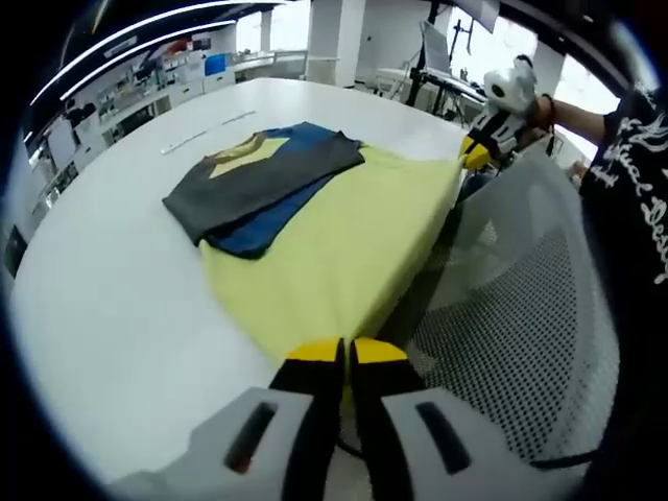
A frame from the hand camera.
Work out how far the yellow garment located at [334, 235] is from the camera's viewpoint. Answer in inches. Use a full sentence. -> The distance between the camera and the yellow garment located at [334, 235] comes out to 8.3 inches.
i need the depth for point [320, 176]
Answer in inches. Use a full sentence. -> Seen from the camera, point [320, 176] lies at a depth of 11.6 inches.
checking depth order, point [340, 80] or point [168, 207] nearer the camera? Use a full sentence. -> When point [340, 80] and point [168, 207] are compared by distance to the camera, the closer is point [168, 207].
